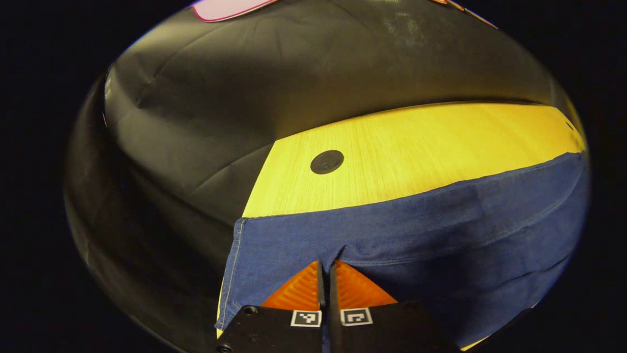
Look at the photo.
[request] Determine whether the point at column 460, row 128 is positioned at a distance of less than 10 cm from the camera. Write 1 for yes and 0 for no.
[reply] 0
[request] Camera distance of the point at column 472, row 203? In centimeters, please.
[reply] Around 11.6 cm.
[request] What is the depth value of the point at column 334, row 146? In centimeters, please.
[reply] Roughly 28.2 cm.
[request] From where this photo was taken, how far away is the point at column 441, row 284? In centimeters, please.
[reply] Its depth is about 8.3 cm.
[request] How far back from the lens is the point at column 396, row 252? In centimeters, please.
[reply] It's 12.3 cm away.
[request] Give the depth of the point at column 383, row 254 relative to the camera. In centimeters, please.
[reply] Approximately 12.7 cm.
